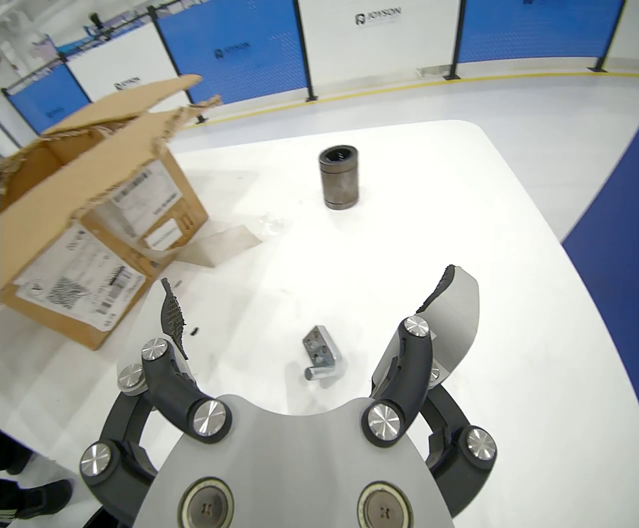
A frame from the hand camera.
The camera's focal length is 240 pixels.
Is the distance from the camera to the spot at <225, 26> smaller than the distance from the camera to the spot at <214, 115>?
Yep
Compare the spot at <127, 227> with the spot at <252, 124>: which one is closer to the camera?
The spot at <127, 227>
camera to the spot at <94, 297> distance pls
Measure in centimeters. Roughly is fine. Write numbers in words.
Twenty-seven centimetres
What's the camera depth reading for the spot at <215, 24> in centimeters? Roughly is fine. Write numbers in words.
Two hundred thirteen centimetres
